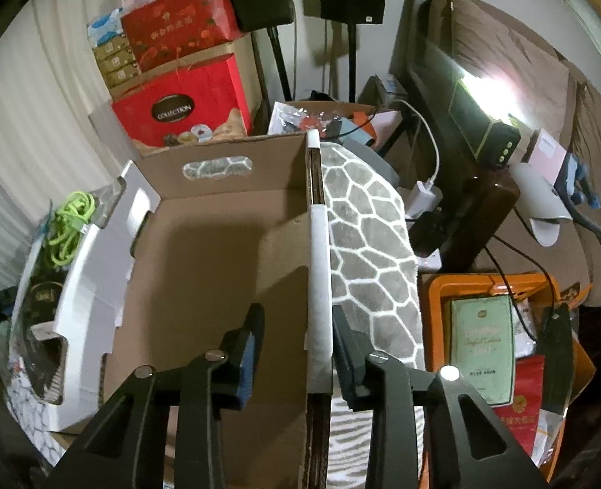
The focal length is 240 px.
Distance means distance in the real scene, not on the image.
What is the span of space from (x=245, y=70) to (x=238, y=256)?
603 millimetres

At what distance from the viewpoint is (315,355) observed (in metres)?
0.088

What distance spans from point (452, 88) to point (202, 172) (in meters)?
0.444

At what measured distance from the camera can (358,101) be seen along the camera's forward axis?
0.886 metres

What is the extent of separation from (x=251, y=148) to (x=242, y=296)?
0.382 ft

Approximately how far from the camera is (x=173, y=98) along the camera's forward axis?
1.402 ft

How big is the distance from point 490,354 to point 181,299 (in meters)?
0.301

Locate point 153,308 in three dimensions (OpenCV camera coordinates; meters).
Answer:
(-0.119, 0.052, 0.166)

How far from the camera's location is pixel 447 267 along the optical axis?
39.1 centimetres

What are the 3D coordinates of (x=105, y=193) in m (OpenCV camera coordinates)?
(-0.285, -0.077, 0.264)

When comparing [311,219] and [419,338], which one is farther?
[419,338]

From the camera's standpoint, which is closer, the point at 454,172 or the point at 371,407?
the point at 371,407

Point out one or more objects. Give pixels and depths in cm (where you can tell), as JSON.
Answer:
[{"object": "dark packet", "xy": [39, 301]}, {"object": "green cable", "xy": [70, 223]}, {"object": "open cardboard box", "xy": [223, 262], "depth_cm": 18.5}]

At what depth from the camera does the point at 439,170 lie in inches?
14.95

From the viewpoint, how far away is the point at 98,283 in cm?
14.2

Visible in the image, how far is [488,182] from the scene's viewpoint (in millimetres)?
251

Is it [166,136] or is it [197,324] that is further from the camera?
[166,136]

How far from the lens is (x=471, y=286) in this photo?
0.232 meters
